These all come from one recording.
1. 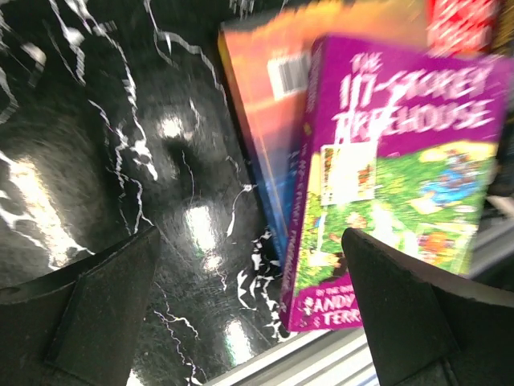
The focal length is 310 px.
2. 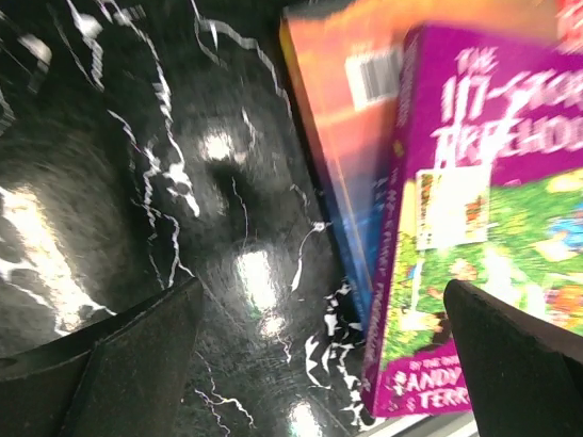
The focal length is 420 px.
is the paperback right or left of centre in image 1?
Right.
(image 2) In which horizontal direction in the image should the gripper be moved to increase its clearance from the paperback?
Left.
